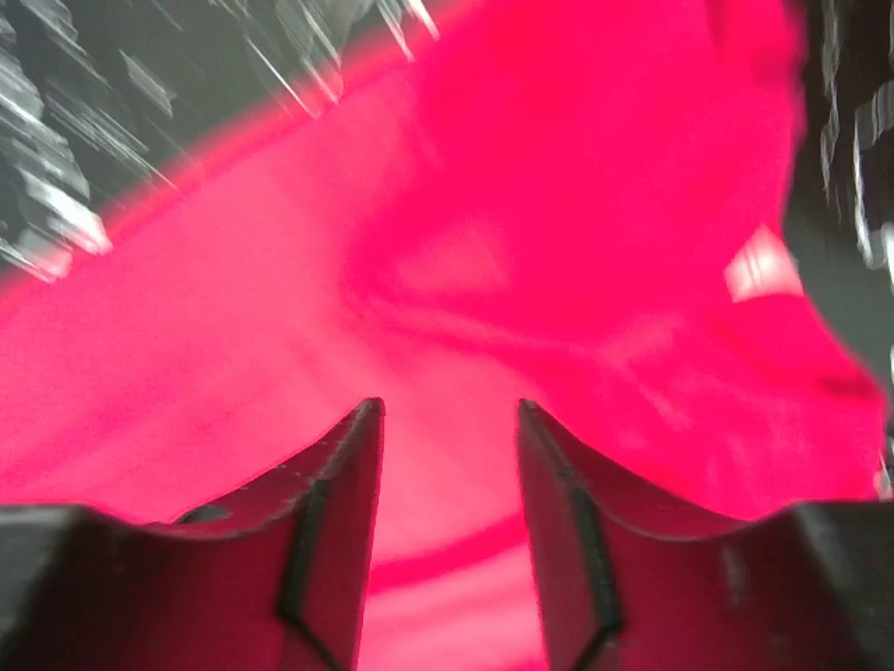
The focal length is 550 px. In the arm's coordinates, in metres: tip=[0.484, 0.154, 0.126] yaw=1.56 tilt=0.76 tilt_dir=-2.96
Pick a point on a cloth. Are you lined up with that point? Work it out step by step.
Cloth: at (513, 220)
Going straight down, the gripper lands at: (493, 353)
Gap right in the picture ≈ 0.009 m
Gap up in the picture ≈ 0.061 m
Picture right, in the arm's axes = (cos(yaw), sin(yaw)) = (cos(1.56), sin(1.56)) = (0.011, 1.000)
Picture up, in the arm's axes = (-sin(yaw), cos(yaw)) = (-1.000, 0.011)
Move = gap right × picture right + gap up × picture up = 0.009 × (0.011, 1.000) + 0.061 × (-1.000, 0.011) = (-0.061, 0.010) m
Goal = tip + move = (0.484, 0.154) + (-0.061, 0.010) = (0.423, 0.164) m
Length of the move = √((-0.061)² + 0.010²) = 0.062 m
Lined up (within 0.02 m)? 0.062 ≥ 0.02, so no
